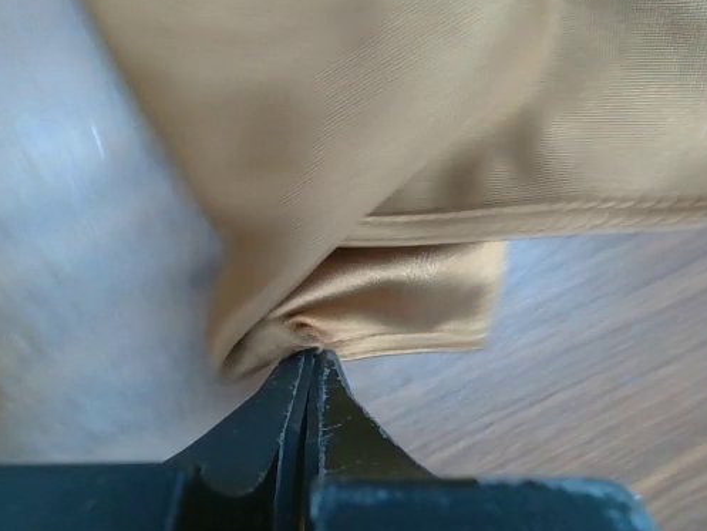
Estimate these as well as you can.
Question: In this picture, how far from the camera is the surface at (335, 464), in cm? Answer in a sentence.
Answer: The z-distance from the camera to the surface at (335, 464) is 7 cm.

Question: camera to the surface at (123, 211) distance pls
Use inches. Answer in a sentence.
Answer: From the viewpoint of this photo, the surface at (123, 211) is 6 in away.

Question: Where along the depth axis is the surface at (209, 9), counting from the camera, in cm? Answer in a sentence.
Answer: The distance between the lens and the surface at (209, 9) is 14 cm.

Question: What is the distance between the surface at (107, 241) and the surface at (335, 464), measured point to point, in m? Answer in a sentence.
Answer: The surface at (107, 241) and the surface at (335, 464) sit about 0.10 m from each other.

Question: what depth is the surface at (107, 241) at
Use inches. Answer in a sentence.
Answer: The depth of the surface at (107, 241) is 6 in.

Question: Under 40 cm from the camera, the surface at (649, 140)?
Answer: yes

